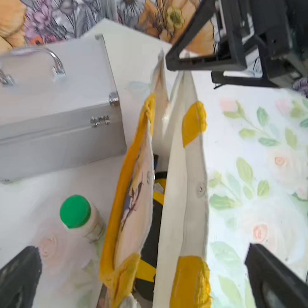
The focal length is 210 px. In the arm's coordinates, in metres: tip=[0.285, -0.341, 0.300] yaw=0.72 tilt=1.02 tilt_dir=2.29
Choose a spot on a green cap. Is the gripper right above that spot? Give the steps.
Green cap: at (74, 208)
Spot straight below the gripper: (147, 274)
Offset right in the image ≈ -0.098 m
Offset up in the image ≈ 0.072 m
Image right, in the arm's axes = (cos(yaw), sin(yaw)) = (cos(0.72), sin(0.72)) = (0.752, 0.659)
Image up, in the arm's axes = (-sin(yaw), cos(yaw)) = (-0.659, 0.752)
Move = offset right * image right + offset up * image up = -0.098 * (0.752, 0.659) + 0.072 * (-0.659, 0.752) = (-0.121, -0.010) m
New position = tip + move = (0.285, -0.341) + (-0.121, -0.010) = (0.164, -0.351) m
Length of the move = sqrt((-0.121)^2 + (-0.010)^2) = 0.121 m
Lined up (within 0.02 m)? 0.121 >= 0.02, so no
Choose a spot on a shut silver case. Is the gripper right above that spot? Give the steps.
Shut silver case: at (37, 125)
Spot straight below the gripper: (147, 274)
Offset right in the image ≈ -0.162 m
Offset up in the image ≈ 0.179 m
Image right, in the arm's axes = (cos(yaw), sin(yaw)) = (cos(0.72), sin(0.72)) = (0.752, 0.659)
Image up, in the arm's axes = (-sin(yaw), cos(yaw)) = (-0.659, 0.752)
Move = offset right * image right + offset up * image up = -0.162 * (0.752, 0.659) + 0.179 * (-0.659, 0.752) = (-0.240, 0.028) m
New position = tip + move = (0.285, -0.341) + (-0.240, 0.028) = (0.045, -0.313) m
Length of the move = sqrt((-0.240)^2 + 0.028^2) = 0.242 m
Lined up (within 0.02 m)? 0.242 >= 0.02, so no
